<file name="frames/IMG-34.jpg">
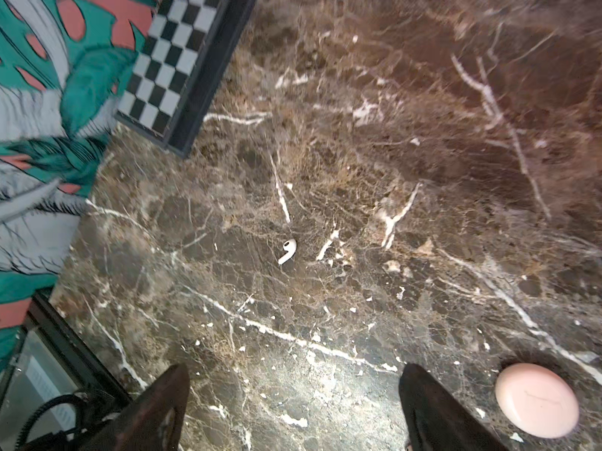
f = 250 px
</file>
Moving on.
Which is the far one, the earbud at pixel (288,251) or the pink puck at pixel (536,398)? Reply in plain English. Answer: Comparing the pink puck at pixel (536,398) and the earbud at pixel (288,251), the more distant object is the earbud.
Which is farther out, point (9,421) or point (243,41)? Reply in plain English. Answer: Comparing point (9,421) with point (243,41), the object at greater depth is point (9,421).
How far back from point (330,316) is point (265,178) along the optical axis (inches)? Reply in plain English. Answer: Point (265,178) sits deeper in the scene than point (330,316), by 2 inches.
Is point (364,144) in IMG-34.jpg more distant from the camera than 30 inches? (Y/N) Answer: N
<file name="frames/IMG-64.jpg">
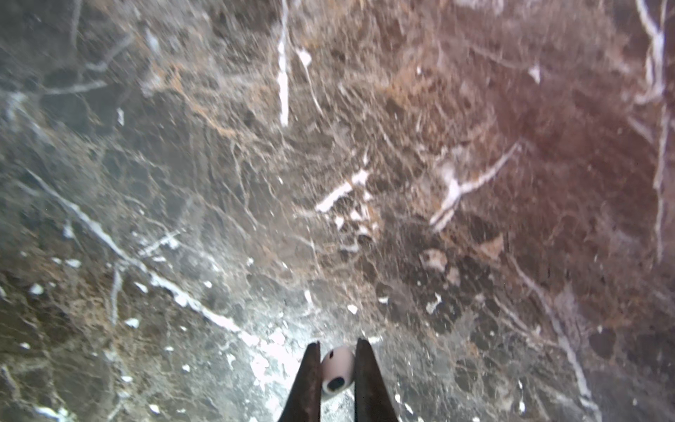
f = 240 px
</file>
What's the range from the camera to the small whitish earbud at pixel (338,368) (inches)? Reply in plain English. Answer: In camera coordinates, the small whitish earbud at pixel (338,368) has a depth of 3 inches.
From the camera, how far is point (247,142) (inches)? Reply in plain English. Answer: The distance between the lens and point (247,142) is 6 inches.
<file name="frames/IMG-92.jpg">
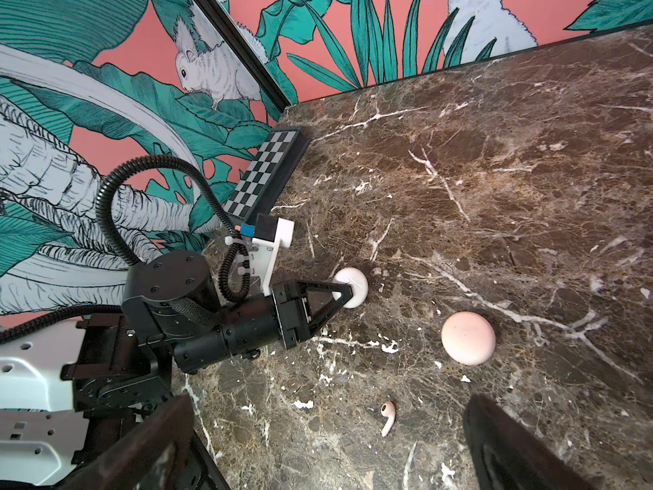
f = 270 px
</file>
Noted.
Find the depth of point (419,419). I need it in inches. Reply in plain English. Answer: Looking through the camera, point (419,419) is about 11 inches away.
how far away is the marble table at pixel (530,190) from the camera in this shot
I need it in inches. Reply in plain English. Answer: The distance from the camera to the marble table at pixel (530,190) is 13 inches.
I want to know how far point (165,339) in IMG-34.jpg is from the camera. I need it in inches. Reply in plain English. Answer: From where the picture was taken, point (165,339) in IMG-34.jpg is about 14 inches away.
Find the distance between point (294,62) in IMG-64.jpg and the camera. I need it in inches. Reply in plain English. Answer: The estimated depth of point (294,62) in IMG-64.jpg from the camera is 6 inches.
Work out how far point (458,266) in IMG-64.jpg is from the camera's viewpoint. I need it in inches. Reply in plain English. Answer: The camera sees point (458,266) in IMG-64.jpg at a depth of 6 inches.
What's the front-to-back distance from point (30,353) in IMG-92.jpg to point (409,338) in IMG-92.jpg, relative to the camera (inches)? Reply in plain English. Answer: The depth of point (409,338) in IMG-92.jpg exceeds that of point (30,353) in IMG-92.jpg by 4 inches.
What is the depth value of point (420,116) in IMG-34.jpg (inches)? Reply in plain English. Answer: Relative to the camera, point (420,116) in IMG-34.jpg sits at a depth of 11 inches.
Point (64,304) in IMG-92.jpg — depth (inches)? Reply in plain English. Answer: Looking through the camera, point (64,304) in IMG-92.jpg is about 22 inches away.
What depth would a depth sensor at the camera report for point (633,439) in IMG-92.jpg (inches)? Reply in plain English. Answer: The z-distance from the camera to point (633,439) in IMG-92.jpg is 8 inches.
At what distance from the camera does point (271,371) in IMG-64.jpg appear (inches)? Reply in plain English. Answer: Relative to the camera, point (271,371) in IMG-64.jpg sits at a depth of 6 inches.
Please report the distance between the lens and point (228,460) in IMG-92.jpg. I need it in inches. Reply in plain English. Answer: Point (228,460) in IMG-92.jpg lies at roughly 15 inches from the camera.
